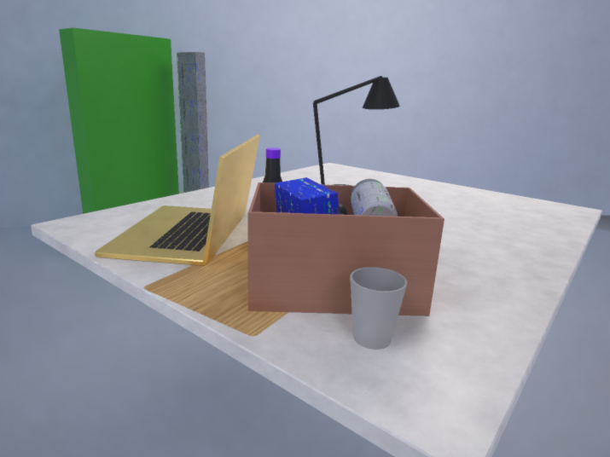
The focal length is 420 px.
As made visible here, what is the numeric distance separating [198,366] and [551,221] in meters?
1.59

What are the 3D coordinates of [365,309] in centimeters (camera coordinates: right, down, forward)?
(8.4, 11.1, 58.6)

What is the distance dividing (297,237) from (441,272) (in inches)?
14.73

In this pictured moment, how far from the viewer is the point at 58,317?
91.53 inches

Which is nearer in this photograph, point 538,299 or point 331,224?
point 331,224

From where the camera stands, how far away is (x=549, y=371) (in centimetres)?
209.3

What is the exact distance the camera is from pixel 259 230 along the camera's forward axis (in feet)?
2.12

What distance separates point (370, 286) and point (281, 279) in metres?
0.14

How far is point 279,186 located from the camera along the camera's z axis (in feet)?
2.42

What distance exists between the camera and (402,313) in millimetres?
701

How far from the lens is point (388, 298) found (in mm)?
572

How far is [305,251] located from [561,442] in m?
1.64

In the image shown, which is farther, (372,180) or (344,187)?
(344,187)

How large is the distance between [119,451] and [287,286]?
4.211 ft

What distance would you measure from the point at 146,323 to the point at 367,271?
1989 millimetres

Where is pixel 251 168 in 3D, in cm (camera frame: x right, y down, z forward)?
(-14.0, -15.7, 109.2)

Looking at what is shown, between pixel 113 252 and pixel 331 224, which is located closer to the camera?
pixel 331 224

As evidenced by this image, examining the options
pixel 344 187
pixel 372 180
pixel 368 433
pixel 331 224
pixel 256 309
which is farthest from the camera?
pixel 344 187

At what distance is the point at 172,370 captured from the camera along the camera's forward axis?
6.419ft

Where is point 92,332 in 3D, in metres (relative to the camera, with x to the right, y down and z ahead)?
(-1.126, 0.549, 2.211)

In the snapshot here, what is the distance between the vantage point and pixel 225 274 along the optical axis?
2.684 feet

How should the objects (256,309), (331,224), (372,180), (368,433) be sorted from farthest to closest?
(372,180), (256,309), (331,224), (368,433)

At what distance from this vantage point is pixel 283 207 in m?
0.74
